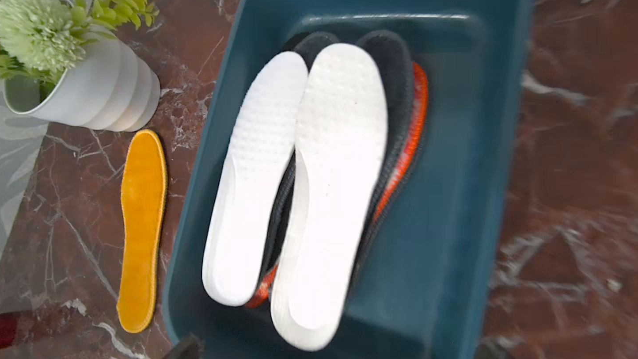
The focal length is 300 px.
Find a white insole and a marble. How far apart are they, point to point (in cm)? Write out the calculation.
White insole: pixel (260, 148), depth: about 28.2 cm
Marble: pixel (628, 310), depth: about 20.9 cm
Difference across the image: about 29.9 cm
Depth difference = 28.2 - 20.9 = 7.3 cm
Total distance = sqrt(difference across the image^2 + depth difference^2) = sqrt(29.9^2 + 7.3^2) = 30.8 cm
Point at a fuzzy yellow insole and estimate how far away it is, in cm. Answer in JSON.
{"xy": [145, 174], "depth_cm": 39.3}
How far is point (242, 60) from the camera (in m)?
0.295
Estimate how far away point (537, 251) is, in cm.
23.4
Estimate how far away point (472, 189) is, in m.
0.237
